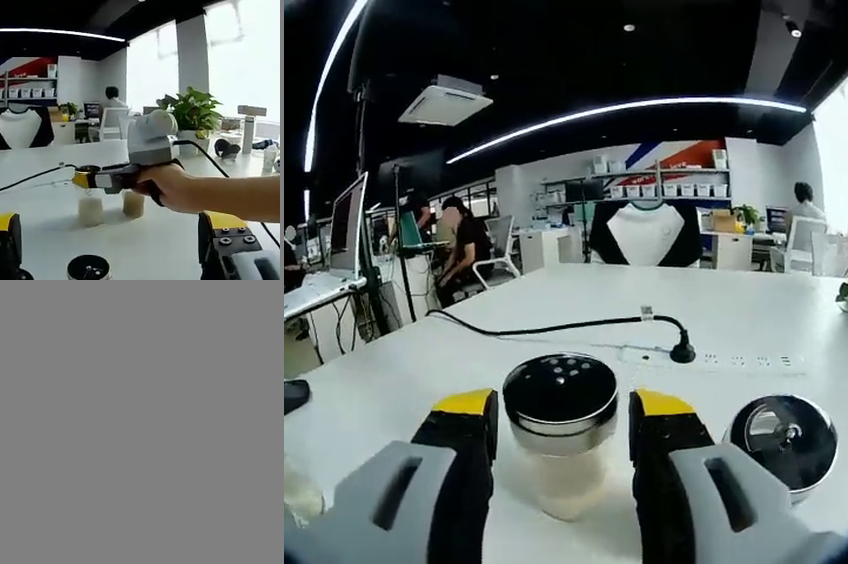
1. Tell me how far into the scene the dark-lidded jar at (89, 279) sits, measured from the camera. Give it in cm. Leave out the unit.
13.4
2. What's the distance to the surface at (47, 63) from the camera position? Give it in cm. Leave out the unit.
441.8
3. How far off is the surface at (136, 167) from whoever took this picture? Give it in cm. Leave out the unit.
27.0
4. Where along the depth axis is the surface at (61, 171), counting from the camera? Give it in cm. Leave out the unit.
64.6
